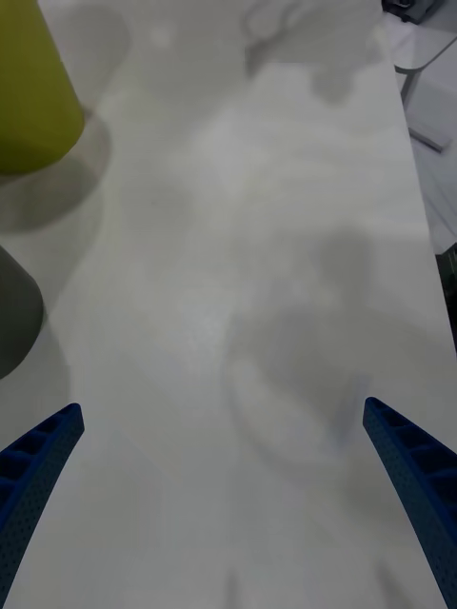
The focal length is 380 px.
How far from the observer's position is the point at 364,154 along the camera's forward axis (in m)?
0.446

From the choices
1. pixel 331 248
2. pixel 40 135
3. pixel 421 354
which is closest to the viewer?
pixel 421 354

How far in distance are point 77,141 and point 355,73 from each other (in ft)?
1.265

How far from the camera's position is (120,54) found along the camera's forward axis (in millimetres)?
563

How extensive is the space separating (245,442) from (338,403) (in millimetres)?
92

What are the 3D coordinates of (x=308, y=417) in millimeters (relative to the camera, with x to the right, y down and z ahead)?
(75, 101, 341)

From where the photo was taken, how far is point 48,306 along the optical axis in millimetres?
412

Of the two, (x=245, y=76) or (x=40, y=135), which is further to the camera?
(x=245, y=76)

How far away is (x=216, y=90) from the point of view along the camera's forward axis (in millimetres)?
513

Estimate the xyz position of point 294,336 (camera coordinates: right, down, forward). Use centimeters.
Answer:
(6.7, 3.0, 37.1)

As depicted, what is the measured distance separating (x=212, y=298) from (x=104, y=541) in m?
0.243

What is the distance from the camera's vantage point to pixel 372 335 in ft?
1.190

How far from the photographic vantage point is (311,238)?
410 mm

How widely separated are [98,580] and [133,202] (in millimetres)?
385

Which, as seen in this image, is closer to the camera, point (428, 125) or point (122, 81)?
point (122, 81)

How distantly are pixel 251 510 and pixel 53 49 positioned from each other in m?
0.534

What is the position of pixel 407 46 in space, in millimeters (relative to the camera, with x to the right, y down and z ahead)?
(455, -655, 932)

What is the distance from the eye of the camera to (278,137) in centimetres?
47.0

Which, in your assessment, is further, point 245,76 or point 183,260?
point 245,76

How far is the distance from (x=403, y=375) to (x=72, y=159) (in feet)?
1.556

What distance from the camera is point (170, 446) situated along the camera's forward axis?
1.127ft

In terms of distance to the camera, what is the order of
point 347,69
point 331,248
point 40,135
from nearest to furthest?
point 331,248, point 40,135, point 347,69

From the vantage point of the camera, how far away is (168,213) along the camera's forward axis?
1.454ft
